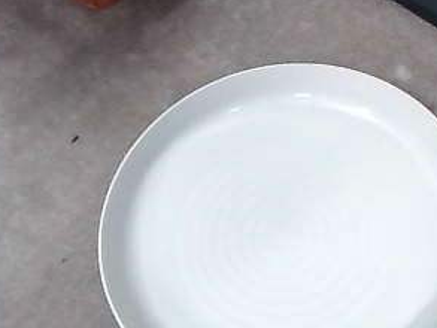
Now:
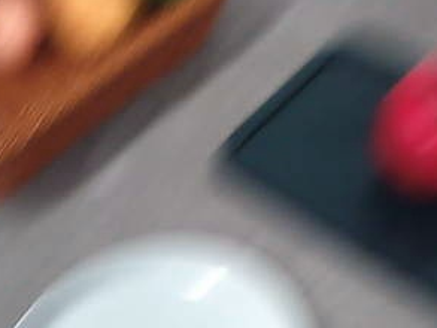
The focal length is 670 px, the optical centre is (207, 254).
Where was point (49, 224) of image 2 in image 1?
[162, 35]
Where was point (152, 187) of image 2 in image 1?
out of view
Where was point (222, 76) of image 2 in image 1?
out of view
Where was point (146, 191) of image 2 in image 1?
out of view
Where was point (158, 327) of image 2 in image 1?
[286, 161]
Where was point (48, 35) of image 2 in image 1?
out of view
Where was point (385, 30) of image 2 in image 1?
out of view
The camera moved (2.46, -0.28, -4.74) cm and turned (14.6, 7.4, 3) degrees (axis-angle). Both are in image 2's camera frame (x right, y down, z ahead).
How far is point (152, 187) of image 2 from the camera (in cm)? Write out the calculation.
In image 1: out of view, so can't triangulate
Estimated depth ≈ 47.9 cm
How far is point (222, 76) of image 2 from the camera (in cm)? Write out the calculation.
In image 1: out of view, so can't triangulate
Estimated depth ≈ 53.9 cm
